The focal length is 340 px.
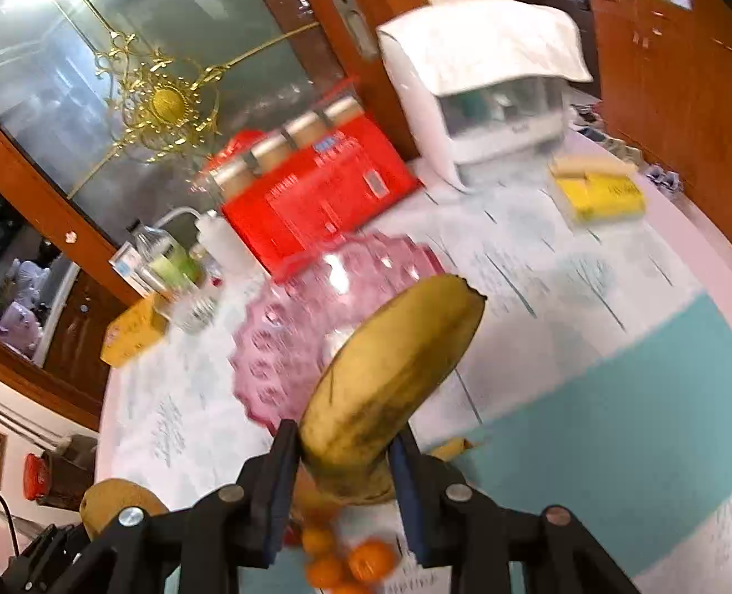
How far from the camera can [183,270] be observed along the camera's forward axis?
1.937 feet

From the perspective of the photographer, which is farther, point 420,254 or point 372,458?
point 420,254

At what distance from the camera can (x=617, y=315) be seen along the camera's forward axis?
325 millimetres

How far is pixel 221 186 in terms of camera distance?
1.494 feet

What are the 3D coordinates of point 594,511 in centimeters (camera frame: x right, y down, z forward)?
(22.5, 19.2, 21.9)

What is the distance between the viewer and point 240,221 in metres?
0.470

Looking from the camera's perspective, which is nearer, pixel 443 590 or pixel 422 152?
pixel 443 590

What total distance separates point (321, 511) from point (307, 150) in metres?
0.463

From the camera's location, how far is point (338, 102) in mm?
475

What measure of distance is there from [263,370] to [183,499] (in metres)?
0.231

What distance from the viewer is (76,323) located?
116.5 centimetres

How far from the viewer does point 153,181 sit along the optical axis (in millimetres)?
564

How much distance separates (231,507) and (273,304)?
398 millimetres

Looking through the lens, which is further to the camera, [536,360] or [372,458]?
[536,360]

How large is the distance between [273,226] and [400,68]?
0.300 m

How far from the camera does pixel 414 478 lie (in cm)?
8.2

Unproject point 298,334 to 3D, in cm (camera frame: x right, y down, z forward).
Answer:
(-9.0, 4.9, 44.7)
